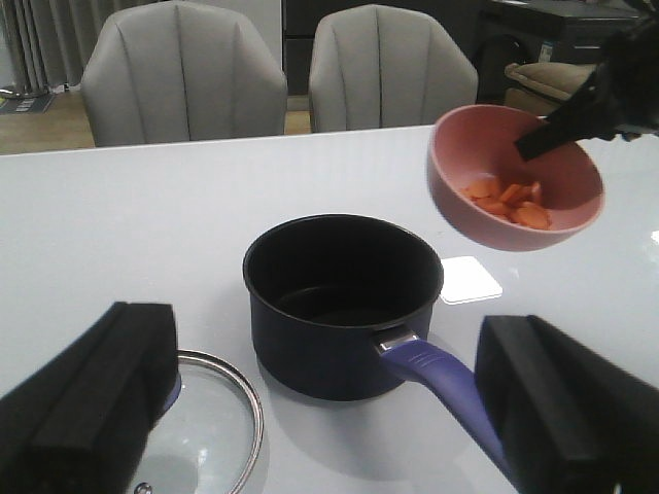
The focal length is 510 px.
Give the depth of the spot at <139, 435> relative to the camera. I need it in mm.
Roughly 93 mm from the viewpoint.
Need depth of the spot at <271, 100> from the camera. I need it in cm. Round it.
I'd estimate 118 cm.
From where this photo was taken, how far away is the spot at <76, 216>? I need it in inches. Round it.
Somewhere near 26 in.
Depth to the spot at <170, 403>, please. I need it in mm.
Roughly 379 mm from the viewpoint.
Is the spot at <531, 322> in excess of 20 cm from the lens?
no
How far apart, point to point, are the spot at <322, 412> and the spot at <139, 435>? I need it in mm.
roughly 333 mm
